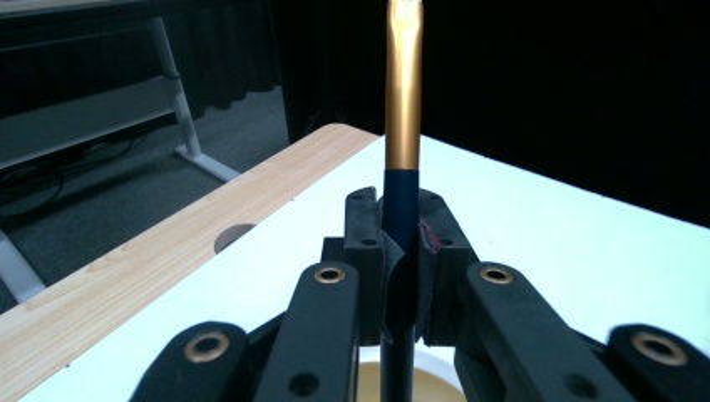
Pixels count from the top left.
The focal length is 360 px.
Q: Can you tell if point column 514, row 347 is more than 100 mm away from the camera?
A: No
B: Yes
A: A: No
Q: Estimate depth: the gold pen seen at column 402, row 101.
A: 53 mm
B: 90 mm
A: B: 90 mm
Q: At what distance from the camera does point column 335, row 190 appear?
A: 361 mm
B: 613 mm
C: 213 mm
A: A: 361 mm
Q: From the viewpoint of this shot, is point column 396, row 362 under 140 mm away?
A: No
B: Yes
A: B: Yes
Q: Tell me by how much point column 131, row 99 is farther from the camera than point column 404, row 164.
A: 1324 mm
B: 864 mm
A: A: 1324 mm
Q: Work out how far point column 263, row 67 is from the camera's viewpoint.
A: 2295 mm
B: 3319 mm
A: A: 2295 mm
